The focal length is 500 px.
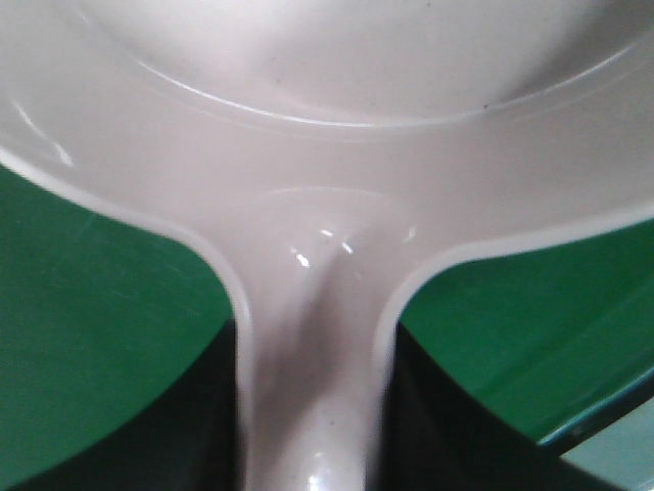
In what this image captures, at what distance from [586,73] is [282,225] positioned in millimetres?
78

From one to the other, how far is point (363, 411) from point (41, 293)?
0.176 m

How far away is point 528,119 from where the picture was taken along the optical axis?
0.379 feet

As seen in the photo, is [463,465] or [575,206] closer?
[463,465]

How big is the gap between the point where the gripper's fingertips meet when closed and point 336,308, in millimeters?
16

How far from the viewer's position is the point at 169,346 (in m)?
0.235

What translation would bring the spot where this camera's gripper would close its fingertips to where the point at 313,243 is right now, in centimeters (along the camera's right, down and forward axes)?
(0.0, -2.5, 0.1)

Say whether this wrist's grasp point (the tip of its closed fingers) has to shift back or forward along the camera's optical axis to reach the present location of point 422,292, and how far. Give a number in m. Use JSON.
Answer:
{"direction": "forward", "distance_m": 0.052}

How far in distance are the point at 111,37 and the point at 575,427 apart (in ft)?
0.637

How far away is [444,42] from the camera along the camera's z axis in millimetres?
111

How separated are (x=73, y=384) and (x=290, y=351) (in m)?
0.177

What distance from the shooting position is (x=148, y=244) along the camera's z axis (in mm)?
173

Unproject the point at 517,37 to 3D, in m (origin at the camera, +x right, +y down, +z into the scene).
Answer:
(0.048, -0.043, 0.117)

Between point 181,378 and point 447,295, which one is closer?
point 181,378

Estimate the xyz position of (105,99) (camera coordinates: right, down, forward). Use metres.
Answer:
(-0.048, -0.029, 0.118)

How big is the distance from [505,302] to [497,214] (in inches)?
2.56

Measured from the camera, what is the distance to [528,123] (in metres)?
0.115

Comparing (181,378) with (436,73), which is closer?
(181,378)

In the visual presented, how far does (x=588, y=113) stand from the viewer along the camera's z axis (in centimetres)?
11.5

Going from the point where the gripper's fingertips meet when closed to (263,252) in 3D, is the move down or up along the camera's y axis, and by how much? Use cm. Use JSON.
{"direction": "up", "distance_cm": 2.3}

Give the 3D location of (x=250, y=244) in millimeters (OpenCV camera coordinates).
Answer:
(-15, 5, 125)

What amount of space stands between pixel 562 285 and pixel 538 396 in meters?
0.053

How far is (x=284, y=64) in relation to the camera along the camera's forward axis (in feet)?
0.389

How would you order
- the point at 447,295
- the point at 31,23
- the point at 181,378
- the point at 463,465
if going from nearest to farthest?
the point at 463,465
the point at 181,378
the point at 31,23
the point at 447,295

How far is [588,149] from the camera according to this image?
11.1 centimetres

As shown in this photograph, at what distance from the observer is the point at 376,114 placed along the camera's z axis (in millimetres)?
122

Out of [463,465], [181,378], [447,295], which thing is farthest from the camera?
[447,295]
